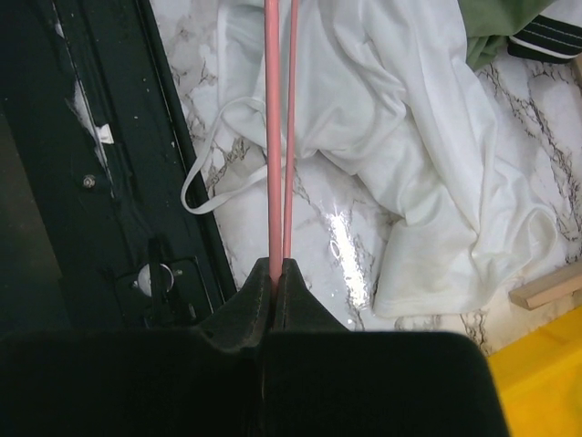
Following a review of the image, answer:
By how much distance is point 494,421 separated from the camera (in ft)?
0.094

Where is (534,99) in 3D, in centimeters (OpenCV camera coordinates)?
(22.1, -10.8, 32.0)

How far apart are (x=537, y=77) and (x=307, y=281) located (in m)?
0.277

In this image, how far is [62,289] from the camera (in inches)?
11.75

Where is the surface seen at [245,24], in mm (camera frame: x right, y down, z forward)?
(-37, -157, 289)

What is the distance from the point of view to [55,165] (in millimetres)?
291

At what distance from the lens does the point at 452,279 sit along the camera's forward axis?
32.6 cm

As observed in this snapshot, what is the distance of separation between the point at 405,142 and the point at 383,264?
0.108 metres

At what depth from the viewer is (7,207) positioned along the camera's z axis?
0.955 ft

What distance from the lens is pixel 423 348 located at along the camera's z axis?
1.28 inches

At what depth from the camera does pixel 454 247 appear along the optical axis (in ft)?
1.036

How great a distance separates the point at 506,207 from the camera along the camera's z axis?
322mm

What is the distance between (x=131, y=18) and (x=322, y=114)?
0.586 feet

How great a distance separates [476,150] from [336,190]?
116mm

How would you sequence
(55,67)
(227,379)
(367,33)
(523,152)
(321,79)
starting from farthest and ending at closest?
(523,152), (55,67), (321,79), (367,33), (227,379)

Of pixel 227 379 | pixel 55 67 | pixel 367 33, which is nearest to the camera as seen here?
pixel 227 379

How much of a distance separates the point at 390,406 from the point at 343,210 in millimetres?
288

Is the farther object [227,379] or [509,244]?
[509,244]

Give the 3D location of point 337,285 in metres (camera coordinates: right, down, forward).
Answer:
(0.041, 0.059, 0.319)

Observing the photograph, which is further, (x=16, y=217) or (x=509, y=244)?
(x=509, y=244)

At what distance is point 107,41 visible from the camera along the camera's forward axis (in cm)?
29.1

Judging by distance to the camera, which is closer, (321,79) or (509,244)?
(321,79)

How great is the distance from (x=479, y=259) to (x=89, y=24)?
15.37 inches
